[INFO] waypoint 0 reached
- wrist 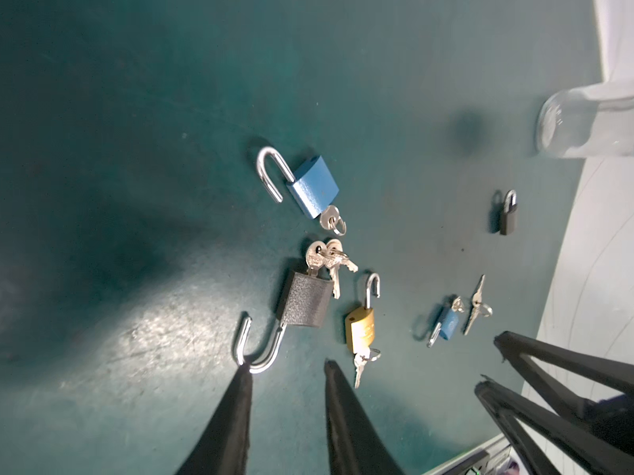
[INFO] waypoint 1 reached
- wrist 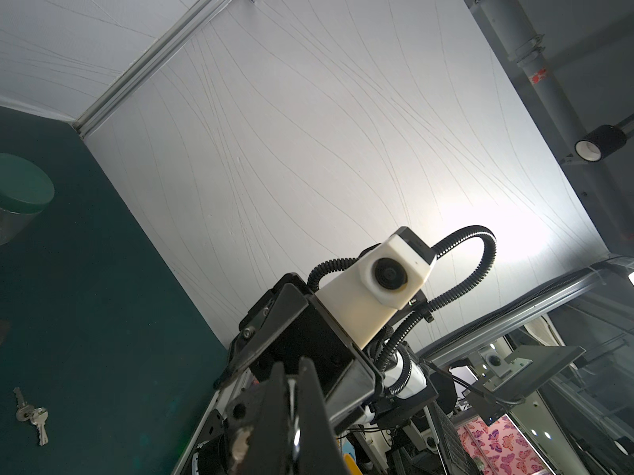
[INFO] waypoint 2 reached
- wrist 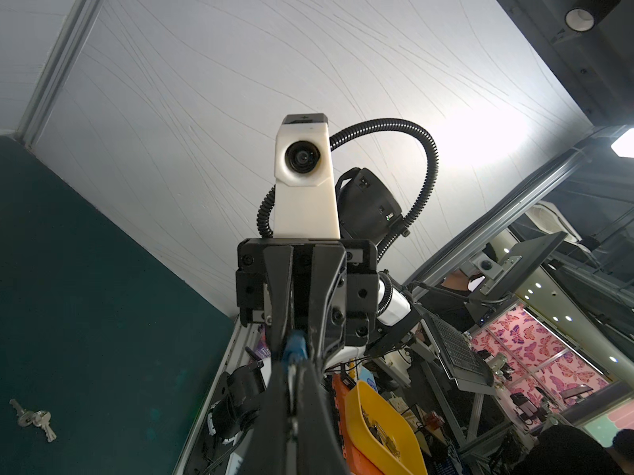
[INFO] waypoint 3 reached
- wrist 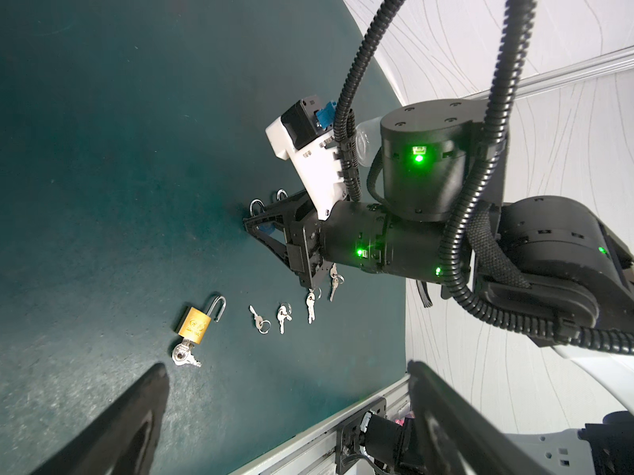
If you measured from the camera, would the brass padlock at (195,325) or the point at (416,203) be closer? The point at (416,203).
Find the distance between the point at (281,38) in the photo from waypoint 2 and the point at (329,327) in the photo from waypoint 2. 634 millimetres.
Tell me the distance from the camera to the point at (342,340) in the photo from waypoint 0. 206 millimetres.
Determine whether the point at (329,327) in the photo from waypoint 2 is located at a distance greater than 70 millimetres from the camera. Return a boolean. True
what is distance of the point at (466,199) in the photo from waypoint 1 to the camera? 705 millimetres.
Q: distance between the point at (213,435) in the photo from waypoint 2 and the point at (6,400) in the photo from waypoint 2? 308 millimetres.
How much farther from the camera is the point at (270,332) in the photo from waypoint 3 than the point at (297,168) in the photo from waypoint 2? 170 millimetres.
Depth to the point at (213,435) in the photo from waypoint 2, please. 485 millimetres.
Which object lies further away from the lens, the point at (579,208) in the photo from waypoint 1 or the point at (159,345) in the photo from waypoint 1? The point at (579,208) in the photo from waypoint 1.
